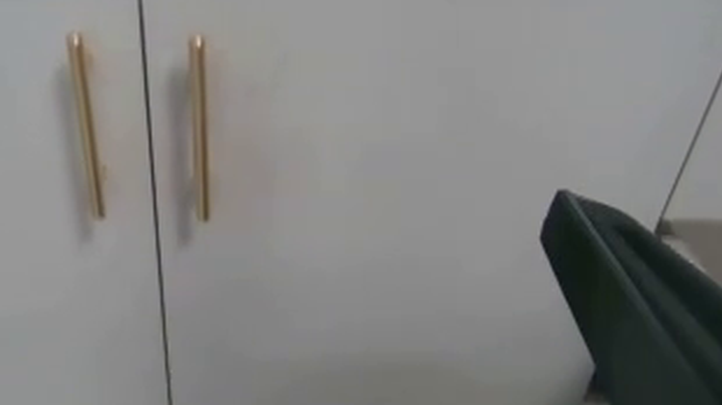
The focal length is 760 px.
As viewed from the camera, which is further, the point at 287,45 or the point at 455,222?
the point at 455,222

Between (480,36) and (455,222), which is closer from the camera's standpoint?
(480,36)

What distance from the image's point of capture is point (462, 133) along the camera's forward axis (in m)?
0.592

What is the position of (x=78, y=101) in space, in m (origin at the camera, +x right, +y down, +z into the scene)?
(-0.191, -0.070, 0.496)

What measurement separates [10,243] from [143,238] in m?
0.113

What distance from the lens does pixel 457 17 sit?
534 mm

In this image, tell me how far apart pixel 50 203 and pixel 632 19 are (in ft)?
1.448

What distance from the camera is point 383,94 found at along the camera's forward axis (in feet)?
1.845

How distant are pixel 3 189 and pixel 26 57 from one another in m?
0.122

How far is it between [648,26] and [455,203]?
0.179 meters

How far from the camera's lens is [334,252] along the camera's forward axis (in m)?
0.647

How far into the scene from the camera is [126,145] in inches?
22.02

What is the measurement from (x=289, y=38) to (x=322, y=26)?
0.075 ft

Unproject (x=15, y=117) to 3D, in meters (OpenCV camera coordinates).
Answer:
(-0.255, -0.065, 0.533)

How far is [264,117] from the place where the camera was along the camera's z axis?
0.561 m

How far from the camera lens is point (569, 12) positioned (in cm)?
54.5

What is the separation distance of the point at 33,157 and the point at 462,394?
18.48 inches

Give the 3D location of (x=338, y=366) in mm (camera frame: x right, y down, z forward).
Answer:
(-23, 157, 733)

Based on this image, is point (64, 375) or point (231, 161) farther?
point (64, 375)

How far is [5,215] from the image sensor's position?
58.3cm

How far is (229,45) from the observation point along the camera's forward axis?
20.58 inches
